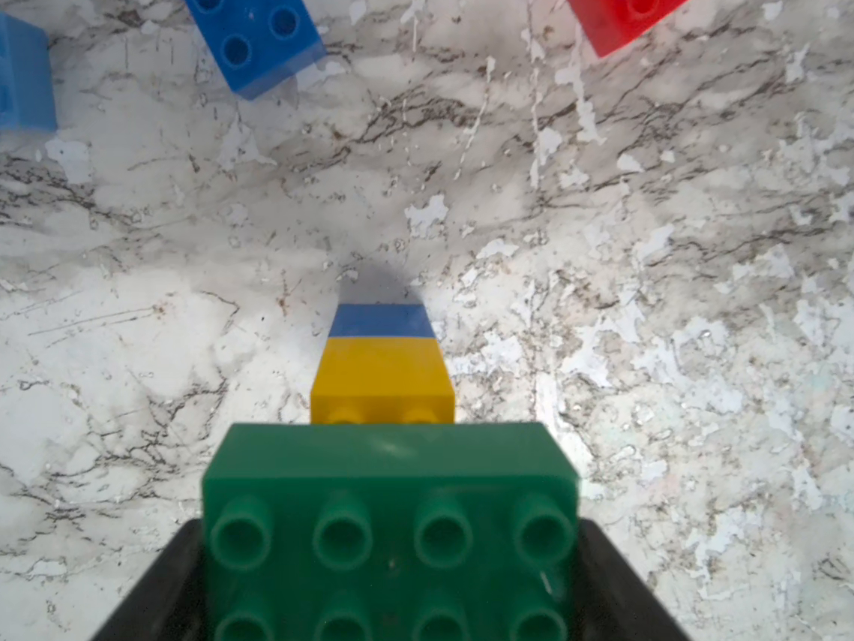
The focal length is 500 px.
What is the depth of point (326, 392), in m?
0.12
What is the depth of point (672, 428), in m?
0.19
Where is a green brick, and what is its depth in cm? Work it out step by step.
Pixel: (388, 536)
Opposite edges: (206, 543), (574, 542)
Apparent size = √((574 - 206)² + (543 - 542)²) = 368 px
Physical size ≈ 5.7 cm
Depth = focal length · physical size / apparent size = 500 · 5.7 / 368 = 7.7 cm
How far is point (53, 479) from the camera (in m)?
0.19
